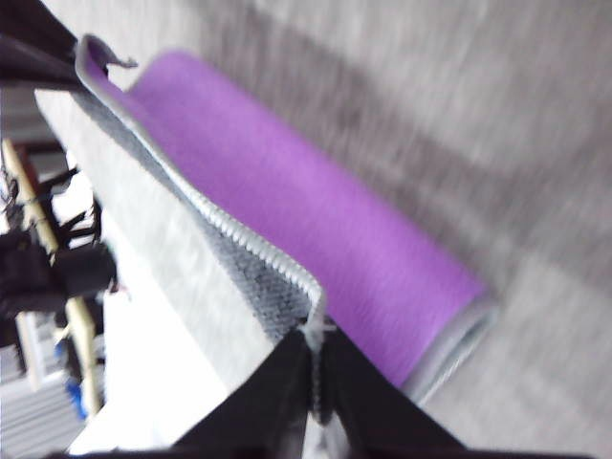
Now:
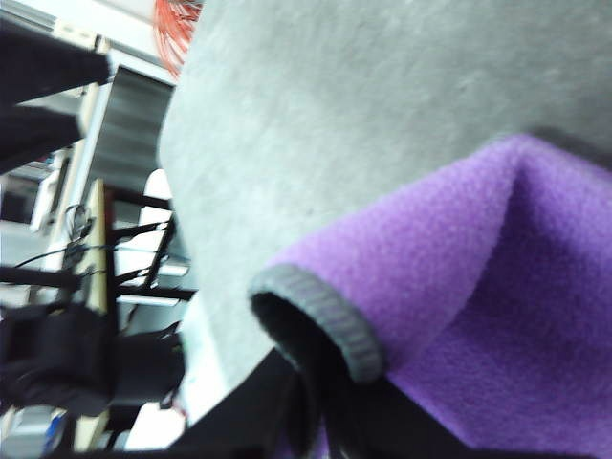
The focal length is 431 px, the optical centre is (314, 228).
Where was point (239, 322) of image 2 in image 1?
[129, 214]
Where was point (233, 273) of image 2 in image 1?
[115, 181]
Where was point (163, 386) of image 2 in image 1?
[104, 278]
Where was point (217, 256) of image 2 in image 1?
[103, 173]
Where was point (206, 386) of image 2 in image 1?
[129, 266]
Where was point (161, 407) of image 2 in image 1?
[110, 292]
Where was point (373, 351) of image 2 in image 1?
moved
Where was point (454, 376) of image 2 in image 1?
hidden
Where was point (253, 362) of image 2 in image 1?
[144, 236]
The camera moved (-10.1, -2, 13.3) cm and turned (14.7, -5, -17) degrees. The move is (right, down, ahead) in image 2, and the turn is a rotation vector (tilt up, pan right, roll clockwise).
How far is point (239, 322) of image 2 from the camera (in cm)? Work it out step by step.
Match in image 1: (129, 214)
Lens distortion: small
Corrected for the turn = (129, 214) rotated by (-14.7, 5, 17) degrees = (166, 276)
Shift in x = 166 - 239 = -73 px
Pixels from centre = 166 - 314 = -148 px
Depth = (focal length · move right - pixels from centre · move ahead) / shift = (431 · (-10.1) - (-148) · 13.3) / (-73) = (-4353.1 - (-1968.4)) / (-73) = -2384.7 / (-73) = 32.7 cm
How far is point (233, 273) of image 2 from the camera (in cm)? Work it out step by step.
Match in image 1: (115, 181)
Lens distortion: small
Corrected for the turn = (115, 181) rotated by (-14.7, 5, 17) degrees = (166, 242)
Shift in x = 166 - 233 = -67 px
Pixels from centre = 166 - 314 = -148 px
Depth = (focal length · move right - pixels from centre · move ahead) / shift = (431 · (-10.1) - (-148) · 13.3) / (-67) = (-4353.1 - (-1968.4)) / (-67) = -2384.7 / (-67) = 35.6 cm
